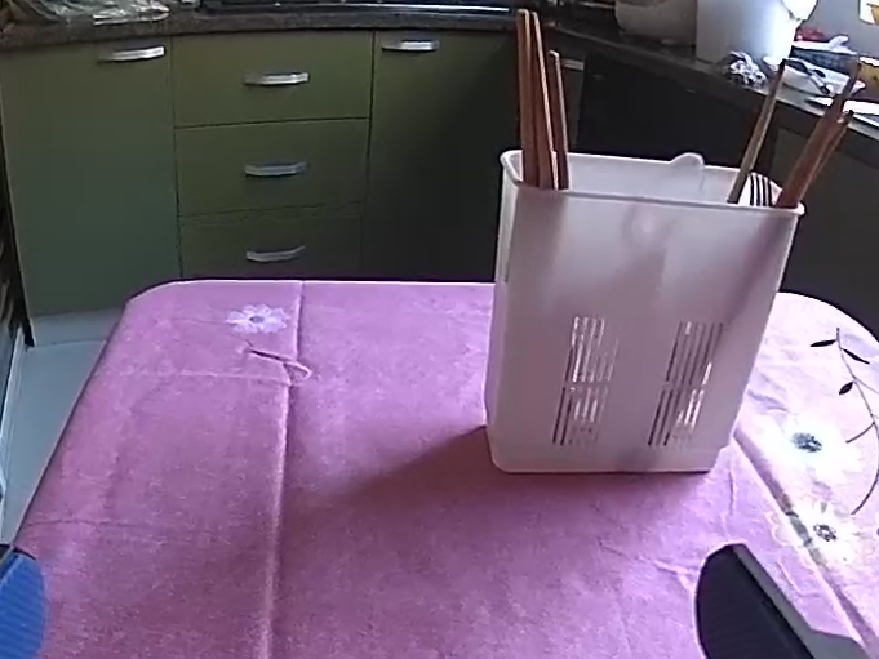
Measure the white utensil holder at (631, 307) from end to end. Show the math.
Real size ≈ 16.6 cm
Endpoints: (629, 471), (652, 159)
Size in the image = √((652 - 629)² + (471 - 159)²) = 313 px
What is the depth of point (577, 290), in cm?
35.7
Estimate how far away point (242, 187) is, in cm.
187.9
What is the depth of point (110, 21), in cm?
161.9
